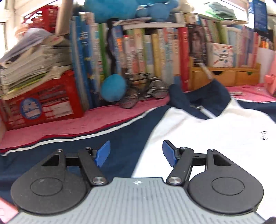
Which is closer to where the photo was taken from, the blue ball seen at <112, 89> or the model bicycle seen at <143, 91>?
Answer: blue ball
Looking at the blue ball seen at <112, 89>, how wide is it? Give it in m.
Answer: 0.069
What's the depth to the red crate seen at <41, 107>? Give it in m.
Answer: 0.315
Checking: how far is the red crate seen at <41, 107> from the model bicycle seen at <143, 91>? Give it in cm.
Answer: 32.6
